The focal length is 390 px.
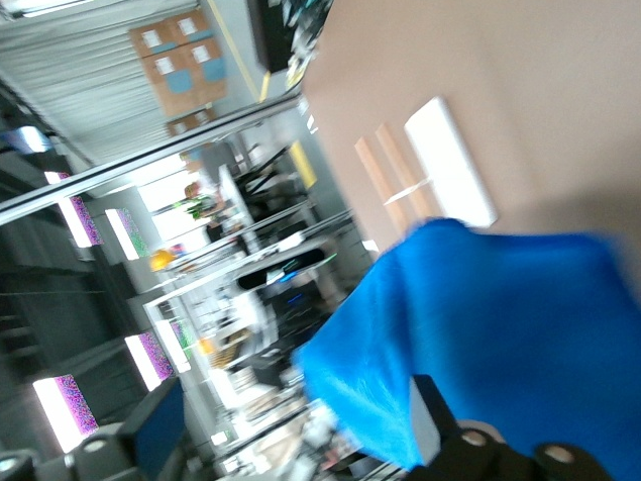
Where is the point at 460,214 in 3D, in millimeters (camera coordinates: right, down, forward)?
(261, -48, 724)

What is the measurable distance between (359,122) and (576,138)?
0.535m

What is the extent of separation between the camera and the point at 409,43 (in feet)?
2.194

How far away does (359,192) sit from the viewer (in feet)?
3.579

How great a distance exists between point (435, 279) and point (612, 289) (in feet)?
0.366

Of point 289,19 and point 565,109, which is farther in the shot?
point 289,19

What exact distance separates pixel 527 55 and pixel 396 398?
47.4cm

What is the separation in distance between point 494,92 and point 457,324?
0.452 meters

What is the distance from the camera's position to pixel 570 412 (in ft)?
0.633

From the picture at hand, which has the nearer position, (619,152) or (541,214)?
(619,152)

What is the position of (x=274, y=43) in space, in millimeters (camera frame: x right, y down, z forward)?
(-110, -467, 925)

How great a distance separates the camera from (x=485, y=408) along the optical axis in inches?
7.67

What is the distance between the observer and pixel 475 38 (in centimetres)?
54.6

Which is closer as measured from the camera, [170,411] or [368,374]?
[170,411]

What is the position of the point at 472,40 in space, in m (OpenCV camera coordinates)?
(0.217, -0.284, 0.550)

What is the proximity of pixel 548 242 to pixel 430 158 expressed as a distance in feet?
1.566

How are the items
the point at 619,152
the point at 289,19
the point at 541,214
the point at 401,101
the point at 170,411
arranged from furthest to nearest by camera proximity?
the point at 289,19 → the point at 401,101 → the point at 541,214 → the point at 619,152 → the point at 170,411

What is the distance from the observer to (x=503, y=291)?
240 mm

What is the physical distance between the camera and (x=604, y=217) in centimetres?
48.2

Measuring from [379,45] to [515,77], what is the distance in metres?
0.315

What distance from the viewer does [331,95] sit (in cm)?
100.5

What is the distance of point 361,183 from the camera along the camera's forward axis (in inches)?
41.49

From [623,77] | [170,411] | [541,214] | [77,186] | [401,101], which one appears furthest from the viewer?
[77,186]
